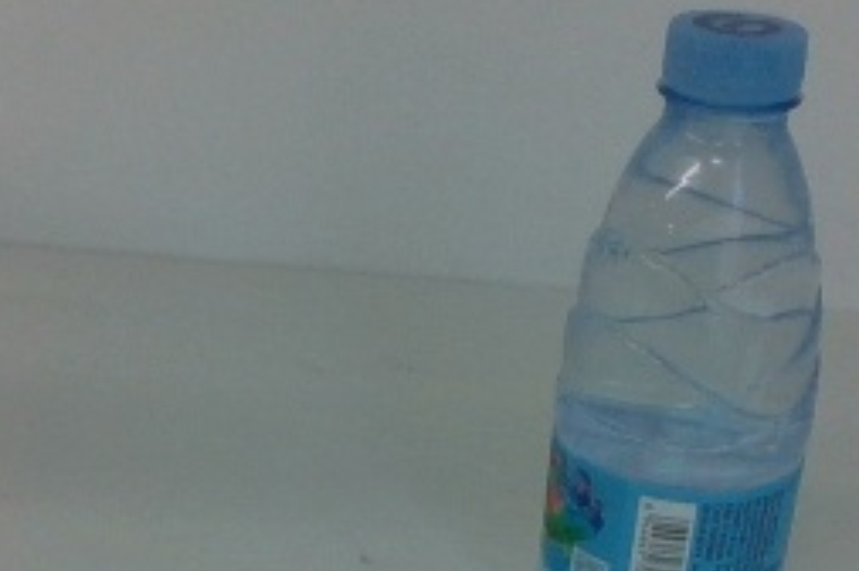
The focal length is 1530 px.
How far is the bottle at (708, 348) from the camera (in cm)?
37.6
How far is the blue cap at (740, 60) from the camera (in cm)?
35.1
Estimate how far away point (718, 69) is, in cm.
35.0
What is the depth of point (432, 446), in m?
0.515
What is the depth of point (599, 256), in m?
0.378
